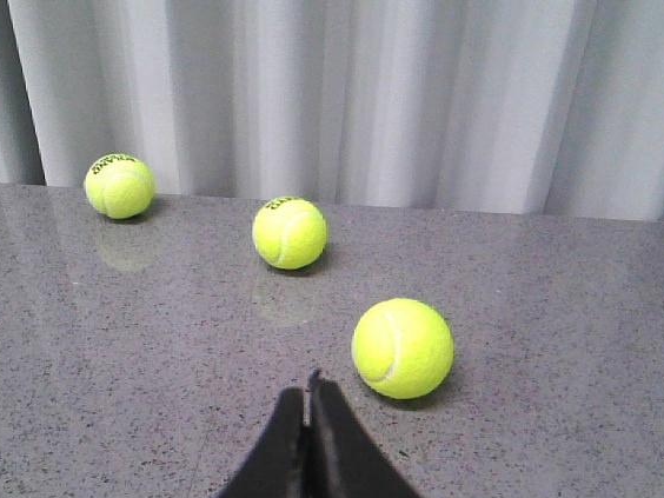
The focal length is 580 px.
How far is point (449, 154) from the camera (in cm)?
67.2
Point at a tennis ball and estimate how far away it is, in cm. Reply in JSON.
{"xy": [402, 346], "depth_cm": 36.6}
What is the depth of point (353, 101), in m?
0.641
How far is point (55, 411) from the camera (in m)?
0.379
